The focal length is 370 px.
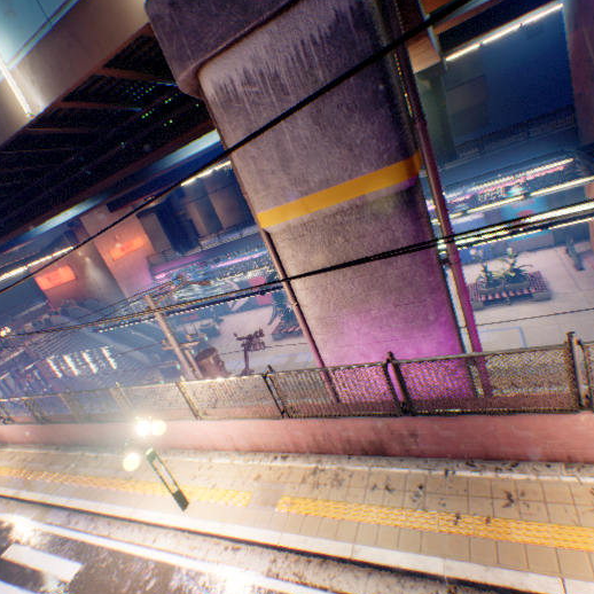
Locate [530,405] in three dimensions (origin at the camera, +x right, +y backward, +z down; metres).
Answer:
(3.51, -5.71, 1.64)

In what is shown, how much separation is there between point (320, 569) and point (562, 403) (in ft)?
15.0

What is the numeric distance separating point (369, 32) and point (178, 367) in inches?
1062

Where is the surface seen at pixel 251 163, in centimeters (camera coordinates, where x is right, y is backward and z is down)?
(-90, -715, -262)

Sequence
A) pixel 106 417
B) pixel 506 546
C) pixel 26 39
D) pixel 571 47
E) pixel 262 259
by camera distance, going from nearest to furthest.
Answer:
pixel 506 546 < pixel 26 39 < pixel 106 417 < pixel 571 47 < pixel 262 259

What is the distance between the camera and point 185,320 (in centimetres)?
4109

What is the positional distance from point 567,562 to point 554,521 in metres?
0.55

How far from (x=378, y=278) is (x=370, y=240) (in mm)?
805

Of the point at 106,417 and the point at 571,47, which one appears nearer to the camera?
the point at 106,417

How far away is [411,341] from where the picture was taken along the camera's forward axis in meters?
7.84

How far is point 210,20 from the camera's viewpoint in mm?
6135

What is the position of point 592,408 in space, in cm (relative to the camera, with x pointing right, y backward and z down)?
(415, -537, 158)

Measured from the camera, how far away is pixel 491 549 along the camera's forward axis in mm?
5293

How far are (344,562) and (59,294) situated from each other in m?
44.4

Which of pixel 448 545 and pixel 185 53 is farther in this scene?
pixel 185 53

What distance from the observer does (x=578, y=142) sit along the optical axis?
2237 centimetres

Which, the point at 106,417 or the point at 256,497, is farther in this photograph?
the point at 106,417

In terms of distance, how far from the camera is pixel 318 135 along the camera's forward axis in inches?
256

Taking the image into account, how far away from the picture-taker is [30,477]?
11585mm

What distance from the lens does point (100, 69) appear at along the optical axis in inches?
327

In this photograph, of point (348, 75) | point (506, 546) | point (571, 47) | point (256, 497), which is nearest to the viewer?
point (348, 75)

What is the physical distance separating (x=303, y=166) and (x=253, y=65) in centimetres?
187

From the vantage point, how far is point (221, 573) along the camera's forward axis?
6585mm
